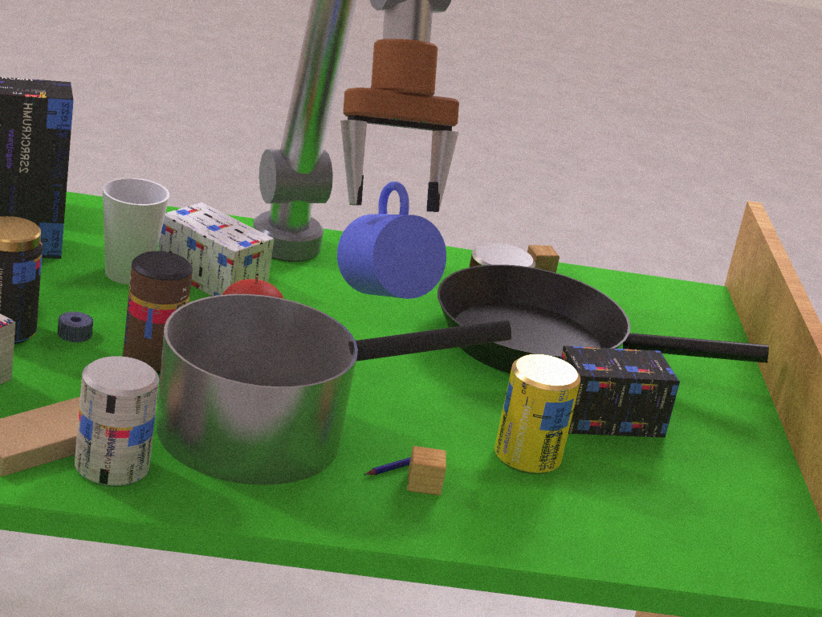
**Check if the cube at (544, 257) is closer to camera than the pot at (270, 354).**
Nope.

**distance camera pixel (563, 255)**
4.09 m.

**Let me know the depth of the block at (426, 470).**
1.74 m.

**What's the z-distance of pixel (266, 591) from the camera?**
2.71 m.

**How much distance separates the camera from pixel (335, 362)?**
1.82 m.

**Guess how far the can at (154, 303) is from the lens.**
1.84 m.

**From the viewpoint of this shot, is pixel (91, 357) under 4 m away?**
Yep.

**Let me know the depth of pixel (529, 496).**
1.78 m.

